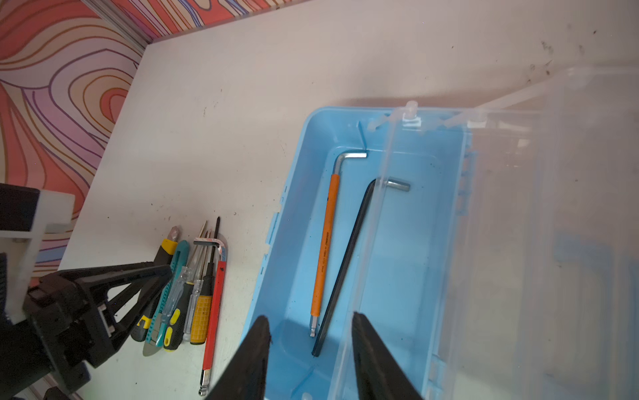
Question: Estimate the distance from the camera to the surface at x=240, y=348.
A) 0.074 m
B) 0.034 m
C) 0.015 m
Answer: A)

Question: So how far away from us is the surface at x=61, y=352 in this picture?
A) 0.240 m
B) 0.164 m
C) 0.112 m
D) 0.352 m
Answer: B)

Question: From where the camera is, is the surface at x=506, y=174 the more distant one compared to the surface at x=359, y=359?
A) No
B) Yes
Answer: B)

